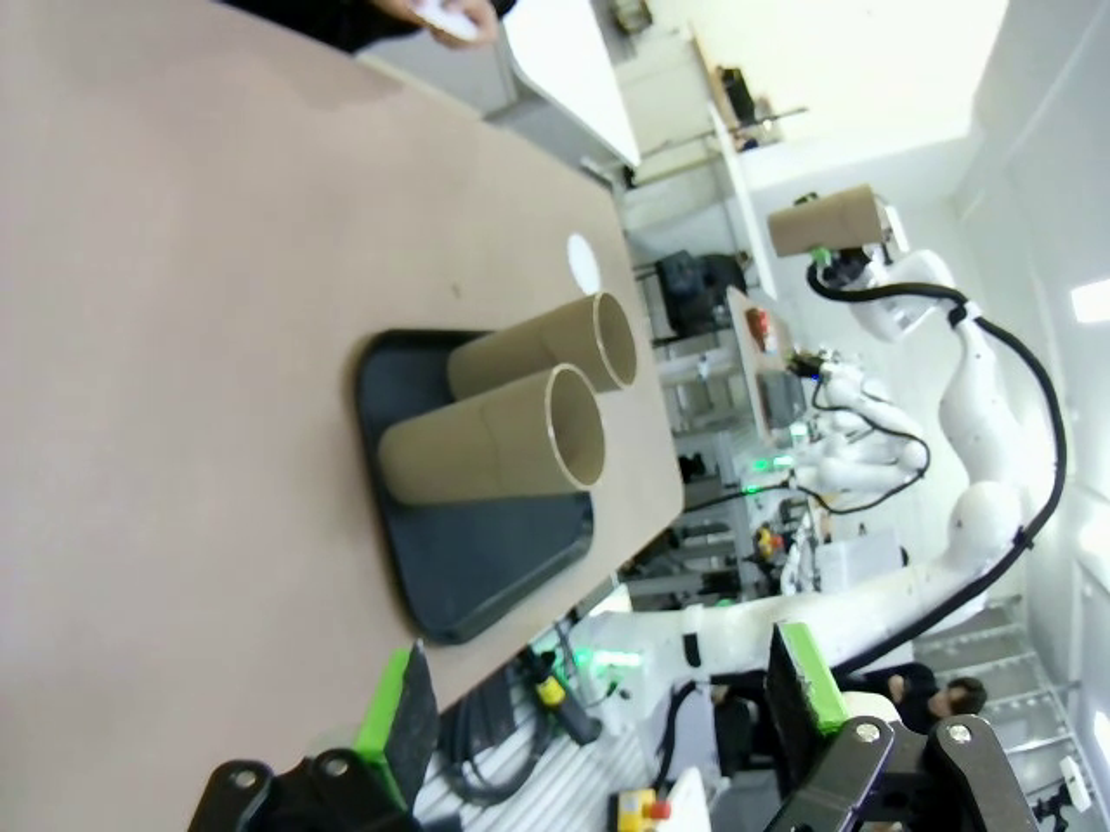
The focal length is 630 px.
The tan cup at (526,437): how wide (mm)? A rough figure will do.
71 mm.
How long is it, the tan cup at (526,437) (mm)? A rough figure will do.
165 mm.
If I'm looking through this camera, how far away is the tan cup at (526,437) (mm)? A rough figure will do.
392 mm.
